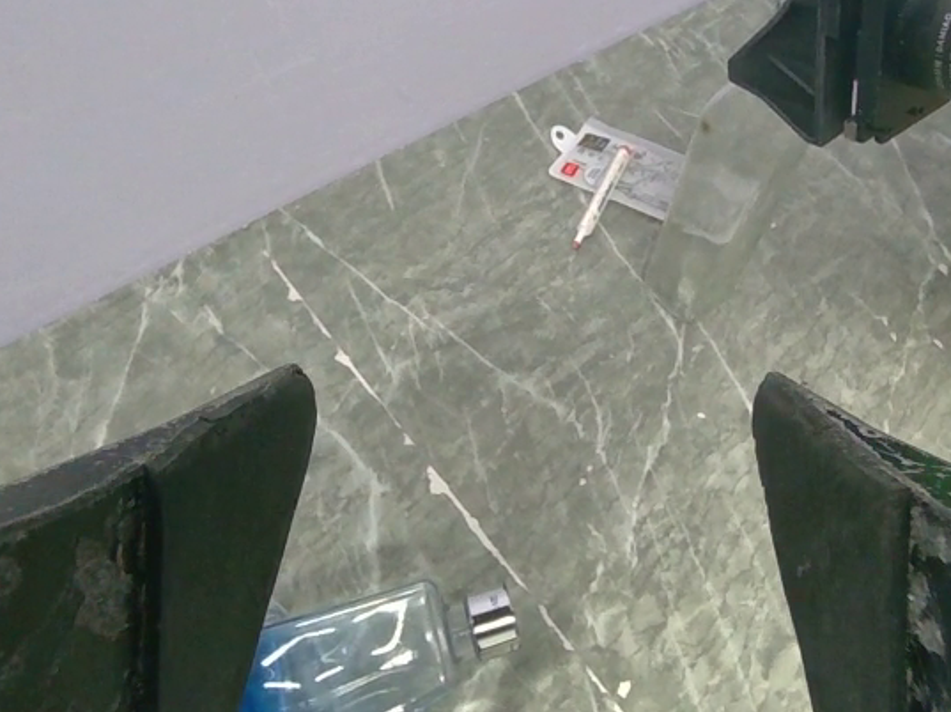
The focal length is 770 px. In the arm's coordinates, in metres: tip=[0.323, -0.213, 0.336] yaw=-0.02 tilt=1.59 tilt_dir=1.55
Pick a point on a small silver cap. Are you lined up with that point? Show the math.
Small silver cap: pixel (489, 608)
Going straight down, the gripper lands: below the picture
Error right in the picture ≈ -0.032 m
Error up in the picture ≈ 0.043 m
Picture right, in the arm's axes = (cos(yaw), sin(yaw)) = (cos(-0.02), sin(-0.02)) = (1.000, -0.020)
Picture up, in the arm's axes = (-sin(yaw), cos(yaw)) = (0.020, 1.000)
Move = error right * picture right + error up * picture up = -0.032 * (1.000, -0.020) + 0.043 * (0.020, 1.000) = (-0.031, 0.044) m
Goal = tip + move = (0.323, -0.213) + (-0.031, 0.044) = (0.292, -0.169) m
Distance to move = sqrt((-0.031)^2 + 0.044^2) = 0.054 m
Lined up (within 0.02 m)? 0.054 >= 0.02, so no
